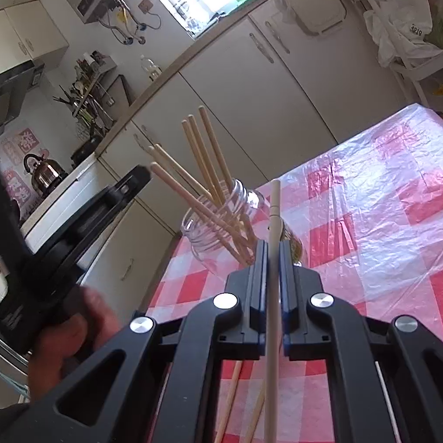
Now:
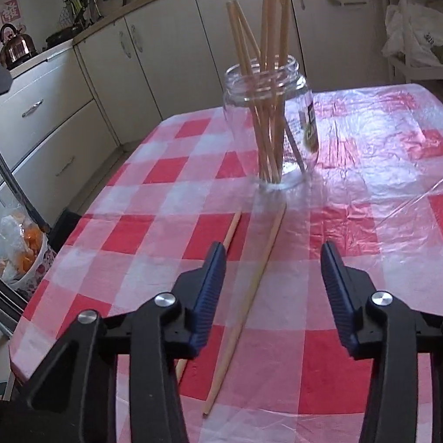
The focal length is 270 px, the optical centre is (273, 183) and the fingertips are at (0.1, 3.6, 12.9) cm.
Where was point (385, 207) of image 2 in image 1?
[381, 304]
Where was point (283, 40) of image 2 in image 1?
[221, 164]
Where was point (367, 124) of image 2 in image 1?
[364, 187]
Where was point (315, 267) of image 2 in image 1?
[310, 385]
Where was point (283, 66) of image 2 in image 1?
[232, 189]
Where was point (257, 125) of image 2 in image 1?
[237, 255]
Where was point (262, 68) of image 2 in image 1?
[214, 199]
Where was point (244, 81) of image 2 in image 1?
[204, 225]
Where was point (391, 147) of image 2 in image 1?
[389, 214]
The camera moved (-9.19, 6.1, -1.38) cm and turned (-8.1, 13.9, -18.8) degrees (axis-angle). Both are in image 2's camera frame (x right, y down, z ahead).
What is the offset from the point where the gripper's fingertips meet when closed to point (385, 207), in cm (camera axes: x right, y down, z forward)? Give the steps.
Match in image 1: (381, 304)
Lens distortion: noticeable, but triangulation still works here
With the camera's turn undone = (381, 304) rotated by (8.1, -13.9, 18.8) degrees = (274, 272)
Shift in x = 274 - 385 = -111 px
Pixels from centre = 274 - 273 = 1 px
Depth = (focal length * move right - pixels from centre * move ahead) / shift = (270 * (-9.19) - 1 * (-1.38)) / (-111) = (-2481.3 - (-1.38)) / (-111) = -2479.92 / (-111) = 22.3 cm
Right of the camera ≈ 9.9 cm
Down from the camera ≈ 2.2 cm
Offset = (right, down, depth) - fingertips = (9.9, 2.2, 22.3) - (0.1, 3.6, 12.9) = (9.8, -1.4, 9.4) cm
Between the fingers? no
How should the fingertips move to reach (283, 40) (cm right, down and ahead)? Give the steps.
Match in image 1: (221, 164)
Lens distortion: noticeable, but triangulation still works here
With the camera's turn undone = (221, 164) rotated by (8.1, -13.9, 18.8) degrees = (164, 93)
Shift in x = 164 - 283 = -119 px
Pixels from centre = 164 - 273 = -109 px
Depth = (focal length * move right - pixels from centre * move ahead) / shift = (270 * (-9.19) - (-109) * (-1.38)) / (-119) = (-2481.3 - 150.42) / (-119) = -2631.72 / (-119) = 22.1 cm
Right of the camera ≈ 0.9 cm
Down from the camera ≈ -13.1 cm
Offset = (right, down, depth) - fingertips = (0.9, -13.1, 22.1) - (0.1, 3.6, 12.9) = (0.8, -16.7, 9.2) cm
Between the fingers? no
